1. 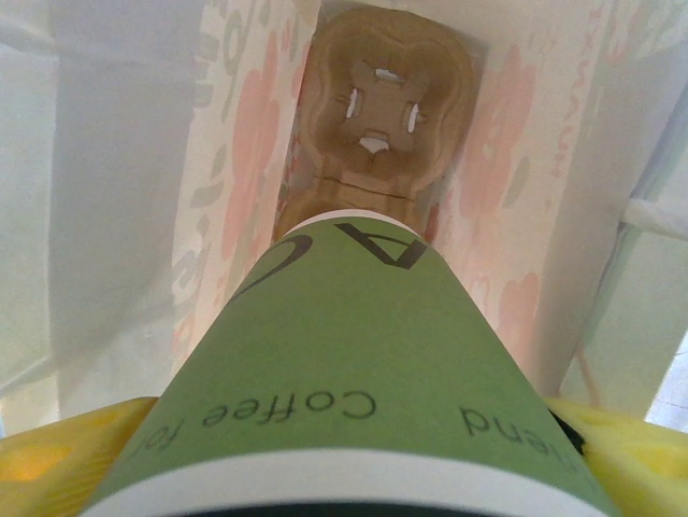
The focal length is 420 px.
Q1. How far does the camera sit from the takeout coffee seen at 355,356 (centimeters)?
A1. 6 centimetres.

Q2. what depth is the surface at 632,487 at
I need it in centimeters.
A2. About 6 centimetres.

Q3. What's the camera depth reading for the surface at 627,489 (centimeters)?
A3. 6 centimetres from the camera.

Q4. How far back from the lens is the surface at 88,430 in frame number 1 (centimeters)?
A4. 7 centimetres or so.

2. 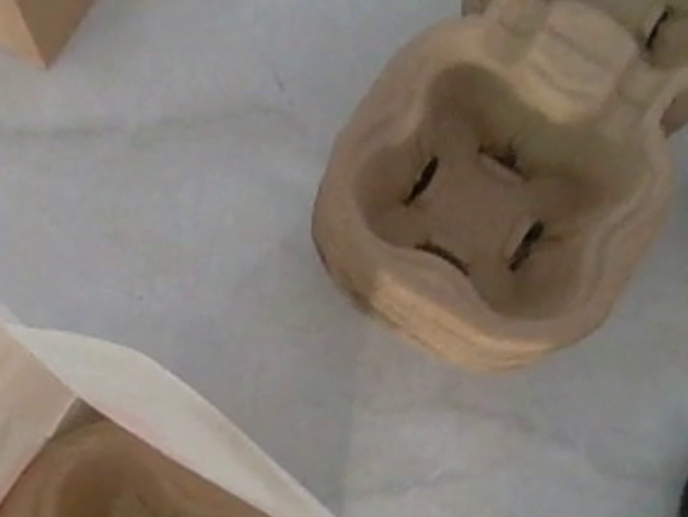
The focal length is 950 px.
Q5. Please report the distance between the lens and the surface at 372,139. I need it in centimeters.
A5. Its depth is about 32 centimetres.

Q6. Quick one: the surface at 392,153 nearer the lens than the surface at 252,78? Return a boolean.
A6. True

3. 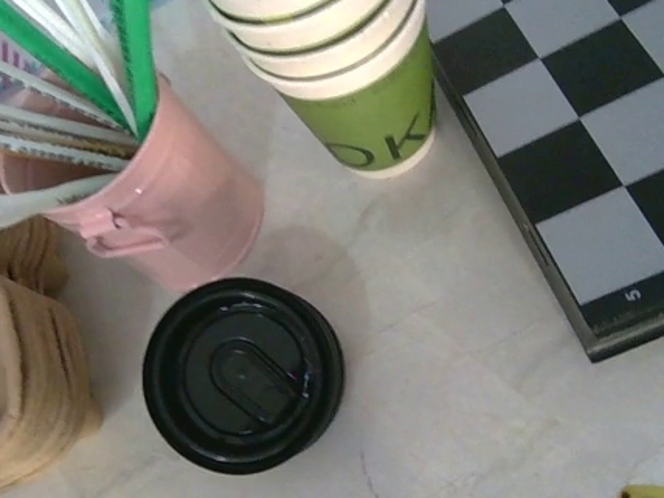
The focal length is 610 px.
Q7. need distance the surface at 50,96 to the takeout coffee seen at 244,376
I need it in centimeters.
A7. Roughly 17 centimetres in a straight line.

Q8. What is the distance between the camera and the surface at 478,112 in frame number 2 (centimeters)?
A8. 36 centimetres, roughly.

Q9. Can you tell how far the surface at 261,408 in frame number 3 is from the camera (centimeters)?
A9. 29 centimetres.

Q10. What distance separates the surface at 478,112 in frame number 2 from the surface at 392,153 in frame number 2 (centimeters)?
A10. It comes to 5 centimetres.

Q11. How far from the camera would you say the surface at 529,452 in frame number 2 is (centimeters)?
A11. I'd say 38 centimetres.

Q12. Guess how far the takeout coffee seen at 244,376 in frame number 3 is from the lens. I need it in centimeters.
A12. The depth is 29 centimetres.

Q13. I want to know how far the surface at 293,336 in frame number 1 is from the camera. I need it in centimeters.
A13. It's roughly 7 centimetres from the lens.

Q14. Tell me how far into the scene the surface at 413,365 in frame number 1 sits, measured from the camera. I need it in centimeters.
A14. Roughly 6 centimetres.

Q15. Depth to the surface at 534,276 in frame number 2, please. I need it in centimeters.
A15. Close to 34 centimetres.

